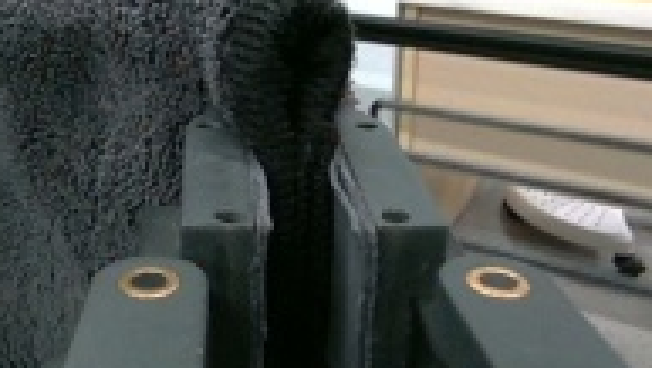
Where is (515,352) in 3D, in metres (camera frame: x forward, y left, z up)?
(0.065, -0.015, -0.014)

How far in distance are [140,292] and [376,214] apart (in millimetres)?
28

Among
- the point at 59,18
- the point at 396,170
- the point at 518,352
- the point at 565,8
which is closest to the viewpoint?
the point at 518,352

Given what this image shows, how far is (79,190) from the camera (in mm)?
145

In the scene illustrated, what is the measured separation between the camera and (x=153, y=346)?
0.06 meters

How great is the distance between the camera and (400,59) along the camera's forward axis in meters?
1.55

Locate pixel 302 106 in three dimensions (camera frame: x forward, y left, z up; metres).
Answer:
(0.101, 0.004, 0.011)

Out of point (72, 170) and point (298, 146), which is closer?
point (298, 146)

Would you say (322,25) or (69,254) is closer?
(322,25)

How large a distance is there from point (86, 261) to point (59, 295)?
17mm

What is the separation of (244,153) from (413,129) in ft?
5.13

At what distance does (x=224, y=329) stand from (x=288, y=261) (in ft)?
0.06

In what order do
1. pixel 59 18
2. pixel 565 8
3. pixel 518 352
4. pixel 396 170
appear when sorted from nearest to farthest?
1. pixel 518 352
2. pixel 396 170
3. pixel 59 18
4. pixel 565 8

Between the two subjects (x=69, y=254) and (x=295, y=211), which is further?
(x=69, y=254)

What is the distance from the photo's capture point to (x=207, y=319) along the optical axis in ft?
0.21

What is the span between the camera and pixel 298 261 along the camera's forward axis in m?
0.10

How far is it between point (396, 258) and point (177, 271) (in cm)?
2.4

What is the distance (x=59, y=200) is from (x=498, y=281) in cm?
10.6

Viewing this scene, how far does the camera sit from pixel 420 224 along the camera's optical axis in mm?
81

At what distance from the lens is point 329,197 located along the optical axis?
95 millimetres

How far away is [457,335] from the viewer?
0.231 ft

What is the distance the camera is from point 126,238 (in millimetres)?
131

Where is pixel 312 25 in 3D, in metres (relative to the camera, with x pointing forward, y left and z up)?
(0.100, 0.002, 0.022)
